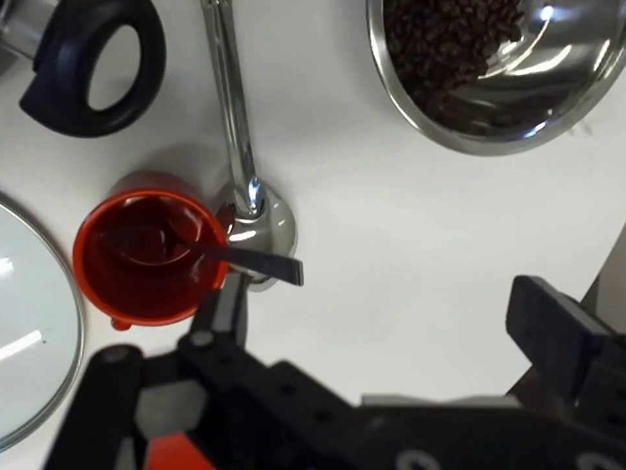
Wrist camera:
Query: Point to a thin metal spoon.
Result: [259, 262]
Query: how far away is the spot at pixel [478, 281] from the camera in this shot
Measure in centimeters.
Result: The camera is 48.4cm from the spot at pixel [478, 281].
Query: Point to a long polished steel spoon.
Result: [237, 111]
